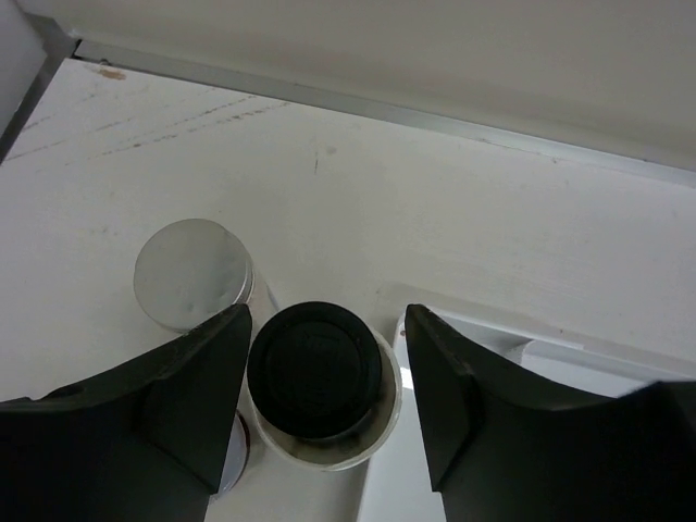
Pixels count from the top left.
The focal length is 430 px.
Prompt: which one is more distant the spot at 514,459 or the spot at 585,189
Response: spot at 585,189

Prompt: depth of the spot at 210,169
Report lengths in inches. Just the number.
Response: 15.8

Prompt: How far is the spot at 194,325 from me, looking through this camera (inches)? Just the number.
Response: 8.0

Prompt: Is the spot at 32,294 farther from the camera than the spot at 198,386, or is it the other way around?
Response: spot at 32,294

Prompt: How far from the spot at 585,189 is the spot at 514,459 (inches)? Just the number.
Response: 16.3

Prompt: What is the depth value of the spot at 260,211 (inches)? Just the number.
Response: 15.2

